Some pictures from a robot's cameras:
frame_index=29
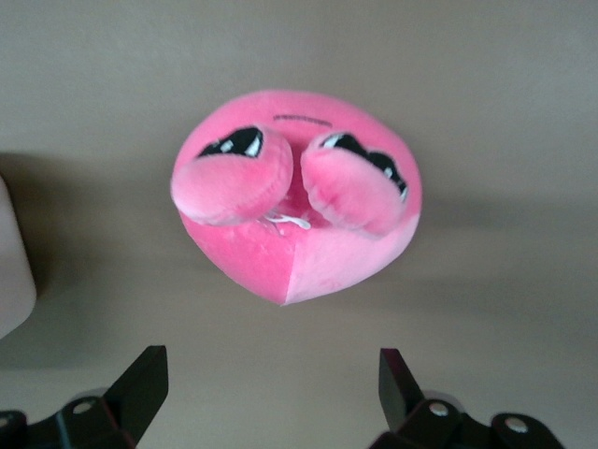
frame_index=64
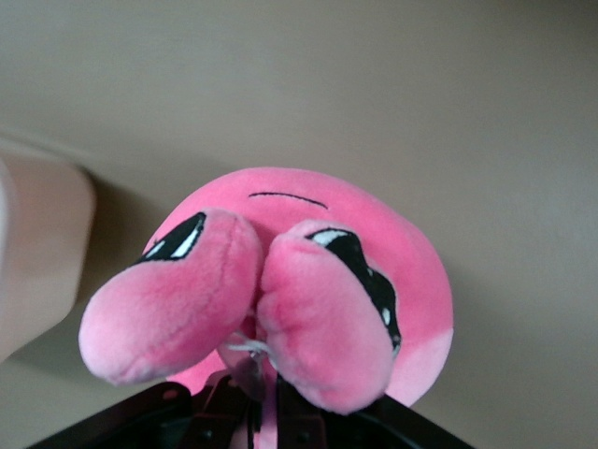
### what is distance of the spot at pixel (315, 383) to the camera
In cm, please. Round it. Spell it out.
Nine centimetres.

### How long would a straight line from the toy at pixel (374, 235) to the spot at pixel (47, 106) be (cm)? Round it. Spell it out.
Forty-one centimetres.

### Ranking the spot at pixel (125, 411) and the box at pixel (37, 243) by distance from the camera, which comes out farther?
The box at pixel (37, 243).

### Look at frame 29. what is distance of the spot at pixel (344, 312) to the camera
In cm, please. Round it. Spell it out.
Thirty-seven centimetres.

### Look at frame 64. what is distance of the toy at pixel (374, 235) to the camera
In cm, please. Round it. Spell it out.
Fifteen centimetres.

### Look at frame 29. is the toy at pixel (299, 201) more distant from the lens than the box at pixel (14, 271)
Nope.

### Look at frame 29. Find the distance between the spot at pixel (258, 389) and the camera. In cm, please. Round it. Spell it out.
Forty-one centimetres.

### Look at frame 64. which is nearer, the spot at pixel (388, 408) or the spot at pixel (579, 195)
The spot at pixel (388, 408).

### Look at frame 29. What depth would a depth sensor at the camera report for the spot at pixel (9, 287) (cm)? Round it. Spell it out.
Thirty-six centimetres.

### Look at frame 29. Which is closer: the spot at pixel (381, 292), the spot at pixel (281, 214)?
The spot at pixel (281, 214).

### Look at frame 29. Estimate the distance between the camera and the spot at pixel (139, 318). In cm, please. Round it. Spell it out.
Forty centimetres.

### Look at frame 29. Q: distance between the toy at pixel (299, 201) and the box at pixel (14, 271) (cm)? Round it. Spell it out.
Thirty-five centimetres.

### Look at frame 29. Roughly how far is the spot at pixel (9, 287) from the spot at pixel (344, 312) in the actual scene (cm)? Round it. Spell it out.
Thirty-four centimetres.

